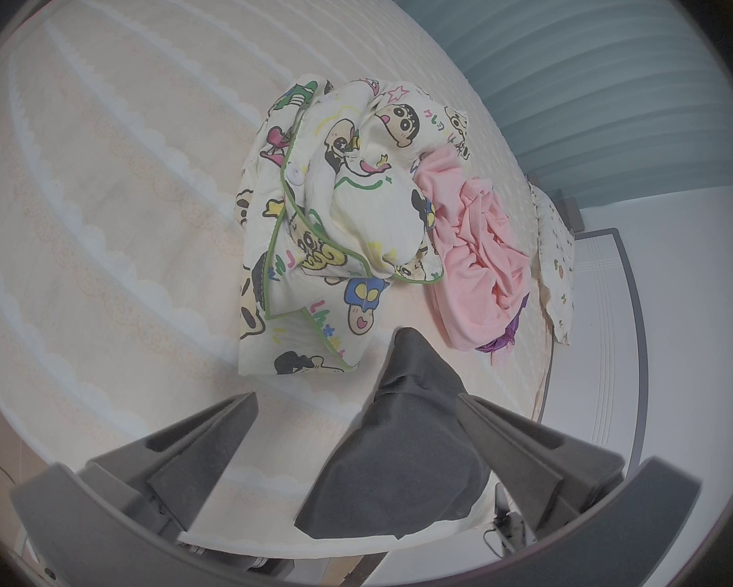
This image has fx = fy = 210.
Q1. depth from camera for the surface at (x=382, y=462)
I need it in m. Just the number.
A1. 0.158

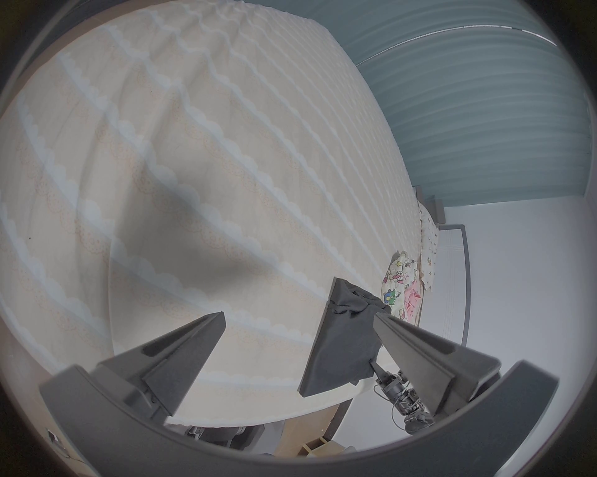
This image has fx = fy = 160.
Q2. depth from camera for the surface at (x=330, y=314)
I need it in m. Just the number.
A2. 0.254

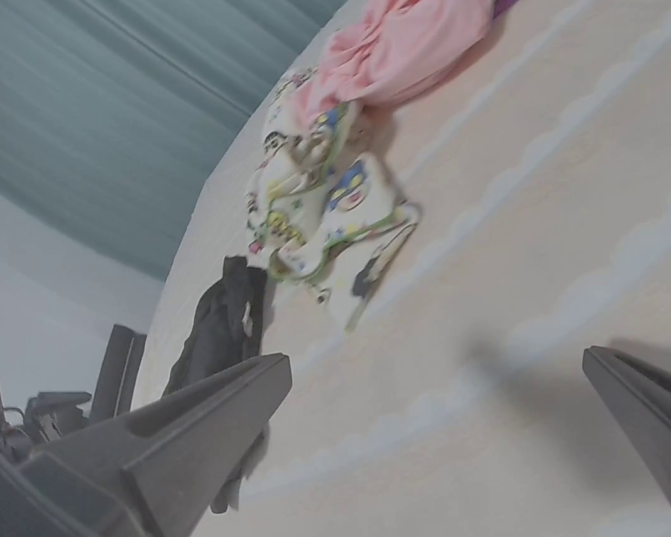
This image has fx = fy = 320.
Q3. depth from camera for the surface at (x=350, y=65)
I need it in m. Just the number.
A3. 0.279

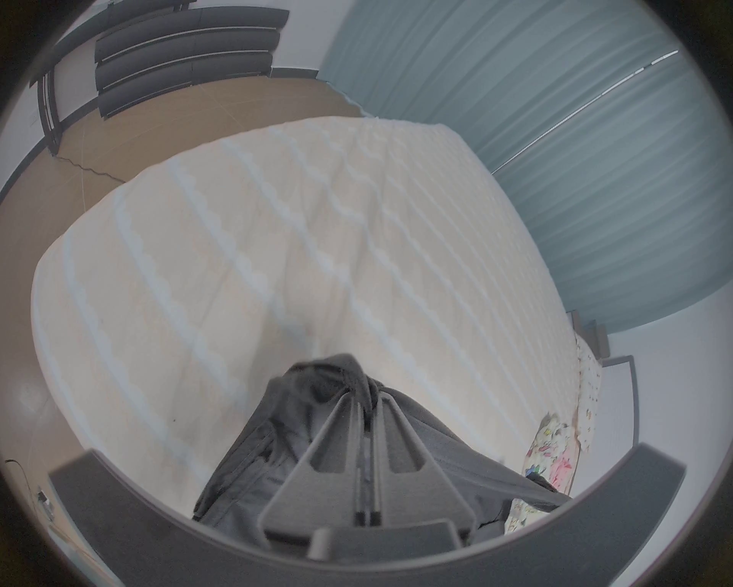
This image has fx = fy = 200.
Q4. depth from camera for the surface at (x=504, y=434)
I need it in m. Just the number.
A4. 0.293

